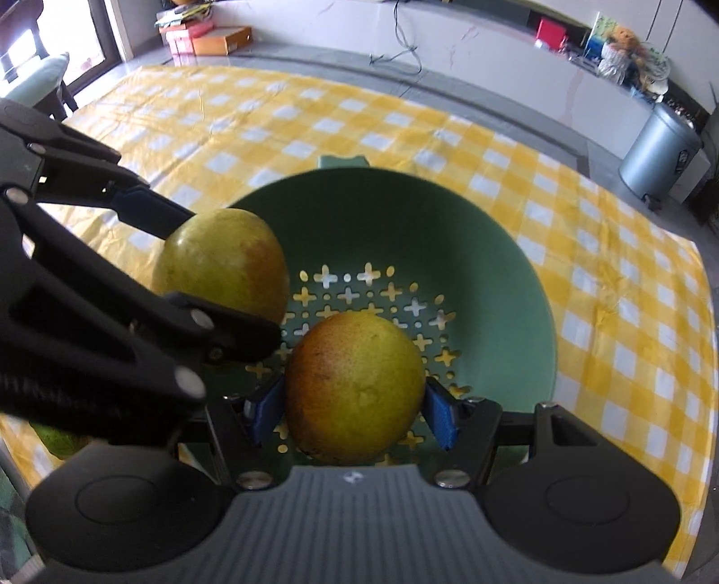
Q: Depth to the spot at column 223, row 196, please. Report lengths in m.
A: 0.291 m
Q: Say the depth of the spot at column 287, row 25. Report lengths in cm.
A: 131.6 cm
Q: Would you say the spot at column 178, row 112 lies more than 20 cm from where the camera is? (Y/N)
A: Y
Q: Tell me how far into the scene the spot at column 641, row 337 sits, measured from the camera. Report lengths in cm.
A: 23.1 cm
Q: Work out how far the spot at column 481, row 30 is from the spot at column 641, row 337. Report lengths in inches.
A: 56.0 in
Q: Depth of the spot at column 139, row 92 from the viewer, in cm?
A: 43.0 cm
